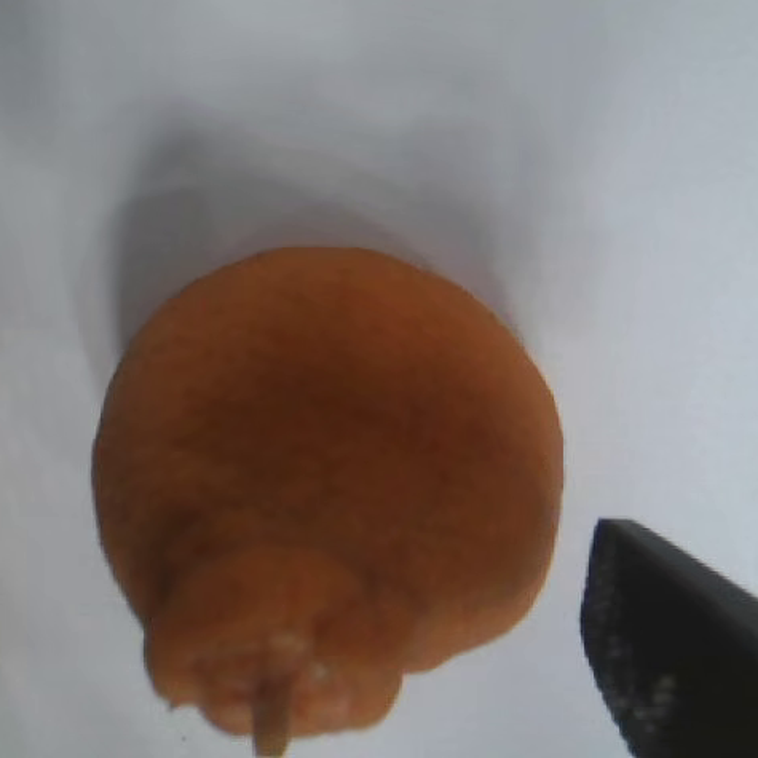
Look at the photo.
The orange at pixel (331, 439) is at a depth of 12 centimeters.
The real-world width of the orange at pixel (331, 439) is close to 8 centimeters.
